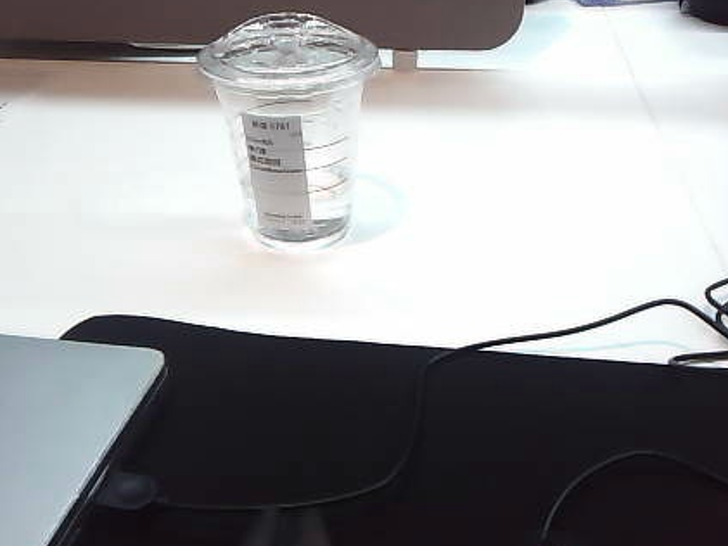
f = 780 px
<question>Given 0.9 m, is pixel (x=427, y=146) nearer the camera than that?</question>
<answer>Yes.</answer>
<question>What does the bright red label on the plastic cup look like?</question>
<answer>The label on the cup isn't red; it is a whitish-grey strip with dark printed text.</answer>
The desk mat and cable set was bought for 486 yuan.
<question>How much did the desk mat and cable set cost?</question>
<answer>486 yuan</answer>
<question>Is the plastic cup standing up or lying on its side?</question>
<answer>Standing upright</answer>
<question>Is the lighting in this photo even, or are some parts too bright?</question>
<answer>The white tabletop is overexposed and very bright, while the black area at the bottom is quite dark.</answer>
